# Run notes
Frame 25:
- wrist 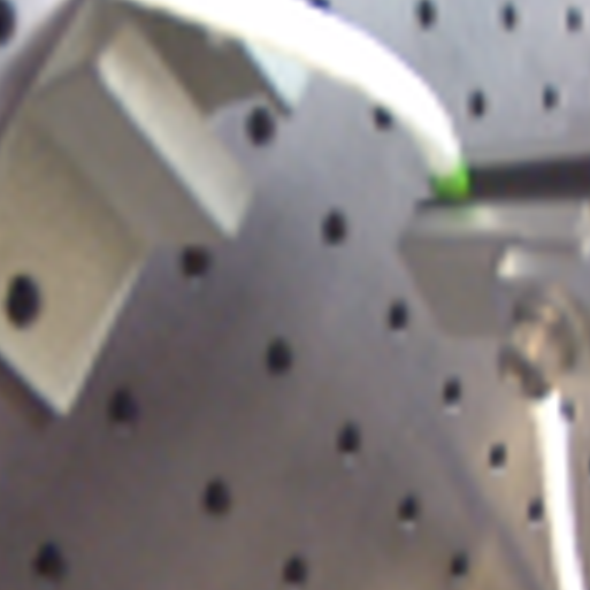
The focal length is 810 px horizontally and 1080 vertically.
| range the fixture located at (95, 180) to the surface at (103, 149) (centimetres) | 1 |
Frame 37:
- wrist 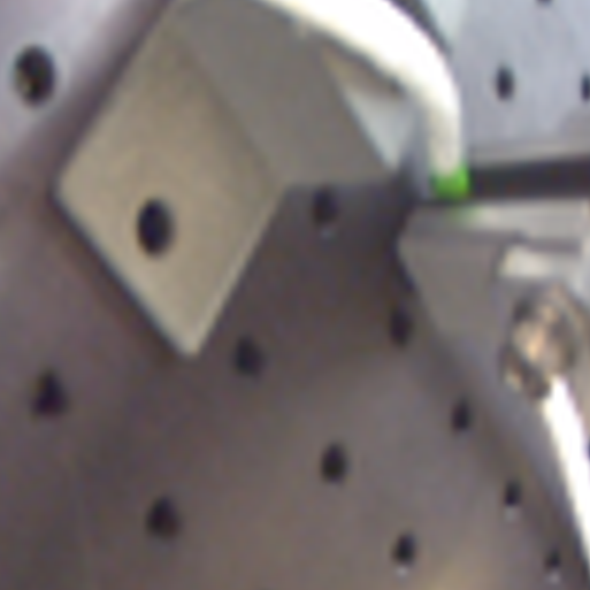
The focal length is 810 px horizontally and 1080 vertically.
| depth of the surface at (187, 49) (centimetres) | 12 |
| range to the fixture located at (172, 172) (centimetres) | 12 |
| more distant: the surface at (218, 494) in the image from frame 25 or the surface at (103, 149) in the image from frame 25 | surface at (218, 494) in the image from frame 25 |
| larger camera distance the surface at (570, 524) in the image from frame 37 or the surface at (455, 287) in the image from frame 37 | surface at (570, 524) in the image from frame 37 |
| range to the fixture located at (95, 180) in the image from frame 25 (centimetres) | 13 |
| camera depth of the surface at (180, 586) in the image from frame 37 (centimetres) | 13 |
